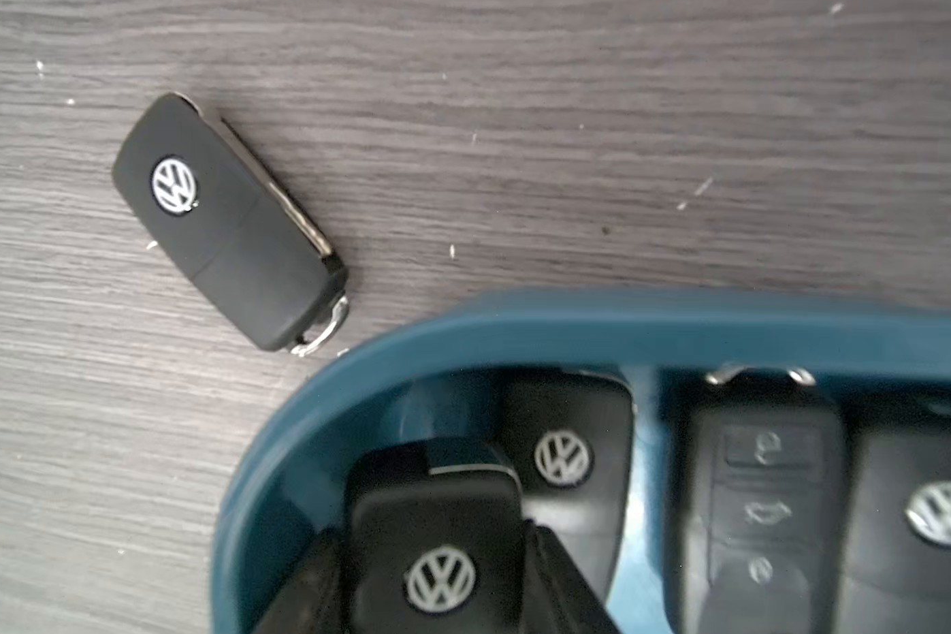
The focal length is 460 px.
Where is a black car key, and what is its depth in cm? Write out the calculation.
Position in the image: (437, 617)
Endpoints: (346, 579), (520, 579)
Size in pixels = 520 - 346 = 174 px
Actual size ≈ 3.0 cm
Depth = focal length · actual size / size in pixels = 460 · 3.0 / 174 = 7.9 cm
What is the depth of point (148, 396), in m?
0.149
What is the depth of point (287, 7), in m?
0.114
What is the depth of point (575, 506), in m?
0.095
